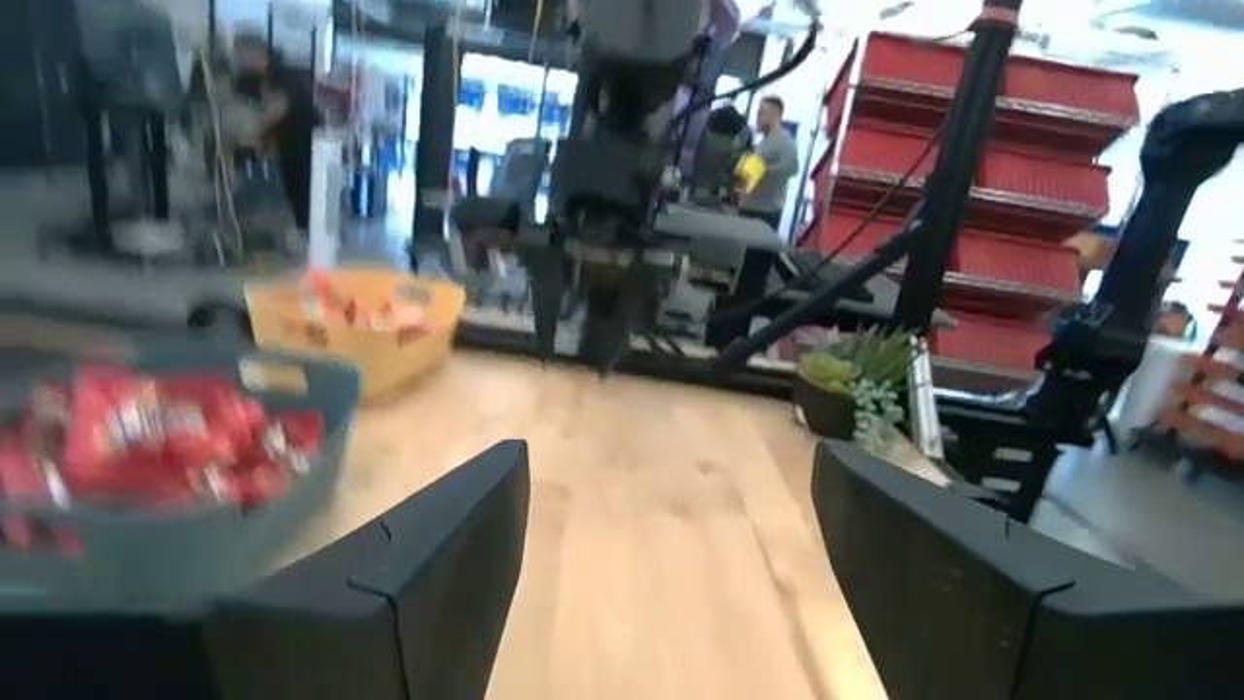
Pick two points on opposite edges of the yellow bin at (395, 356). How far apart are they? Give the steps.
True size ≈ 18.6 cm
Opposite edges: (253, 325), (451, 339)
Size in the image = √((451 − 253)² + (339 − 325)²) = 198 px
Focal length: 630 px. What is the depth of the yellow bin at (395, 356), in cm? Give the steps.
Distance = focal length × true size / size in the image = 630 × 18.6 / 198 = 59.2 cm
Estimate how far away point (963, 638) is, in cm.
6.8
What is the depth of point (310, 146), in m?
4.064
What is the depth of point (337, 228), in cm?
418.2
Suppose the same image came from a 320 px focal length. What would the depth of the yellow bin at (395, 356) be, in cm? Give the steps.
Distance = focal length × true size / size in the image = 320 × 18.6 / 198 = 30.1 cm
